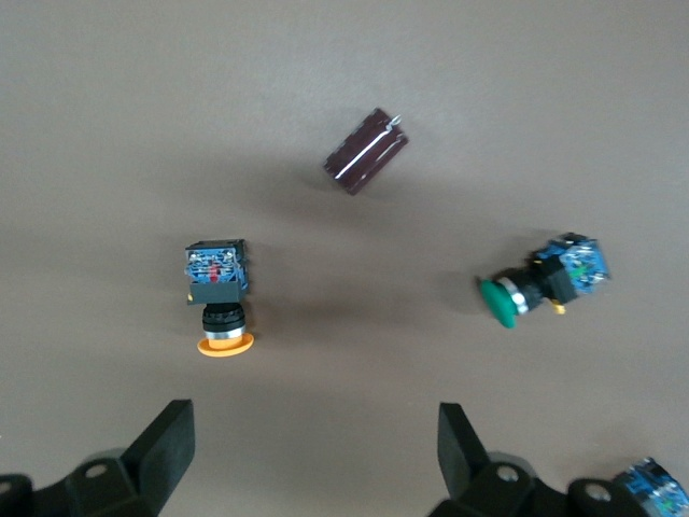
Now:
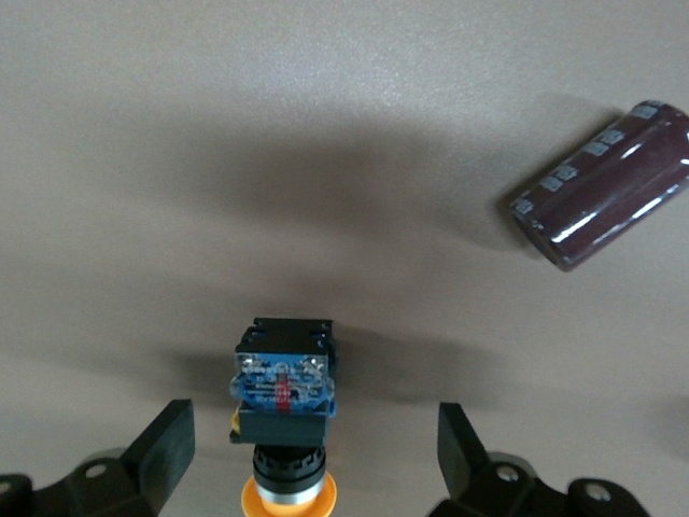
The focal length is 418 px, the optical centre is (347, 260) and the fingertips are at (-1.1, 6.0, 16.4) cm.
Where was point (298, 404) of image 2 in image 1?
[221, 276]
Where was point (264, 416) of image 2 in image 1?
[204, 285]
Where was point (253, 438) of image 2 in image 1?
[200, 300]
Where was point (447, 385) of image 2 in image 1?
[313, 272]
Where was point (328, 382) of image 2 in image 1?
[238, 266]
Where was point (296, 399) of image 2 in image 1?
[219, 274]
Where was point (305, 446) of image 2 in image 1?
[228, 302]
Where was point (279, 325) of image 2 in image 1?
[212, 241]
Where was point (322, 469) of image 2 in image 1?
[242, 320]
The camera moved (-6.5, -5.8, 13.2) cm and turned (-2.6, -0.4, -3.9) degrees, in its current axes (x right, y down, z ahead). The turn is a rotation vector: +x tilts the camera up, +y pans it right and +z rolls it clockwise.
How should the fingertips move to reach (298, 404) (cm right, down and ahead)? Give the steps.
Same point in image 1: (221, 276)
Lens distortion: small
Without the rotation = (221, 276) rotated by (2.6, 0.4, 3.9) degrees = (224, 249)
Parallax in y = 249 - 404 = -155 px
Pixels from centre = 249 - 260 = -11 px
Depth = (focal length * move down - pixels from centre * move ahead) / parallax = (418 * (-5.8) - (-11) * 13.2) / (-155) = (-2424.4 - (-145.2)) / (-155) = -2279.2 / (-155) = 14.7 cm
Right of the camera = (x - centre x) * depth / focal length = (298 - 347) * 14.7 / 418 = -1.7 cm
Down from the camera = (y - centre y) * depth / focal length = (404 - 260) * 14.7 / 418 = 5.1 cm
Offset = (right, down, depth) - fingertips = (-1.7, 5.1, 14.7) - (-1.1, 6.0, 16.4) = (-0.6, -0.9, -1.7) cm
Between the fingers? maybe
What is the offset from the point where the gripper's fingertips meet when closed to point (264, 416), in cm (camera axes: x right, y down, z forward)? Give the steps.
Same point in image 1: (204, 285)
Lens distortion: small
Without the rotation = (204, 285) rotated by (2.6, 0.4, 3.9) degrees = (207, 256)
Parallax in y = 256 - 416 = -160 px
Pixels from centre = 256 - 260 = -4 px
Depth = (focal length * move down - pixels from centre * move ahead) / parallax = (418 * (-5.8) - (-4) * 13.2) / (-160) = (-2424.4 - (-52.8)) / (-160) = -2371.6 / (-160) = 14.8 cm
Right of the camera = (x - centre x) * depth / focal length = (264 - 347) * 14.8 / 418 = -2.9 cm
Down from the camera = (y - centre y) * depth / focal length = (416 - 260) * 14.8 / 418 = 5.5 cm
Offset = (right, down, depth) - fingertips = (-2.9, 5.5, 14.8) - (-1.1, 6.0, 16.4) = (-1.8, -0.5, -1.6) cm
Between the fingers? yes
